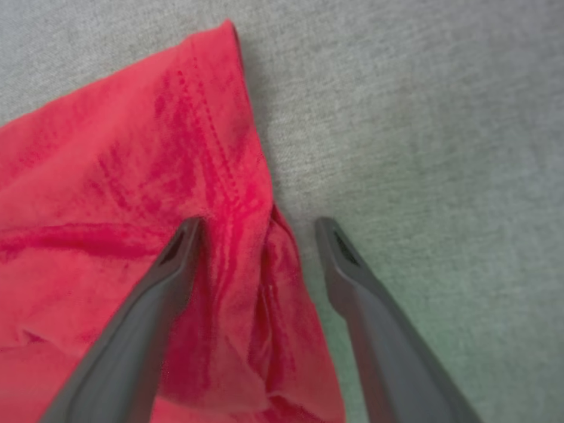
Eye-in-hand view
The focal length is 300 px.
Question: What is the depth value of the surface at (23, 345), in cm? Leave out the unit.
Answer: 11.5

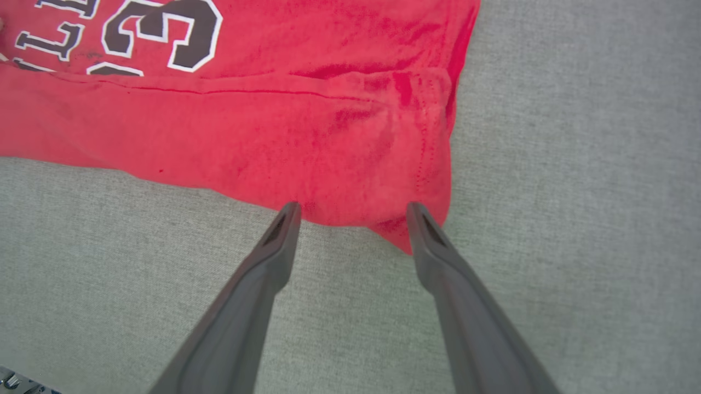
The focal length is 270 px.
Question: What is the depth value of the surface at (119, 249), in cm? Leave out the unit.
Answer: 15.7

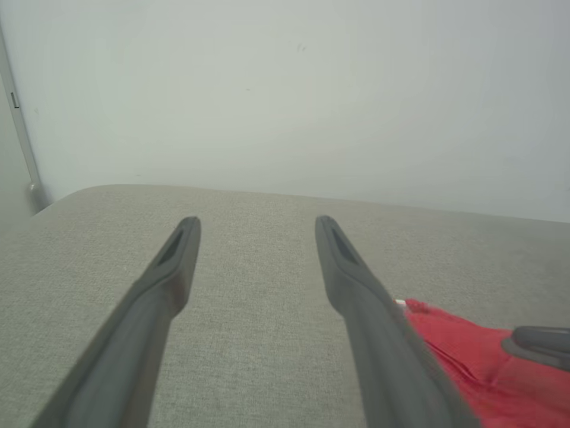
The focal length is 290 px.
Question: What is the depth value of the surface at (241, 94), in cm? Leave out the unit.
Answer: 64.9

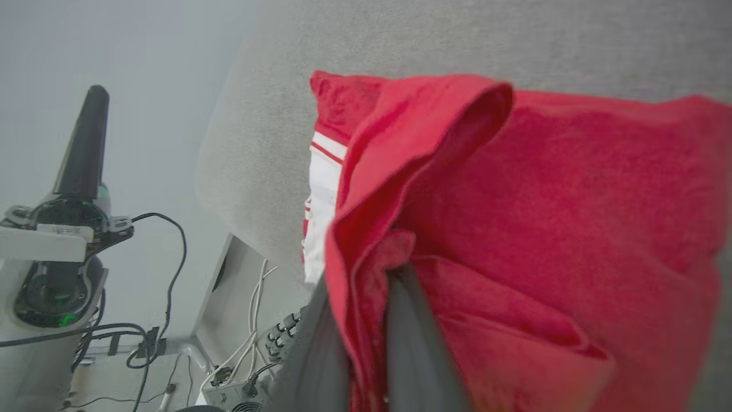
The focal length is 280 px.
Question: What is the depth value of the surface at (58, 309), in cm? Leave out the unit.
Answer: 20.4

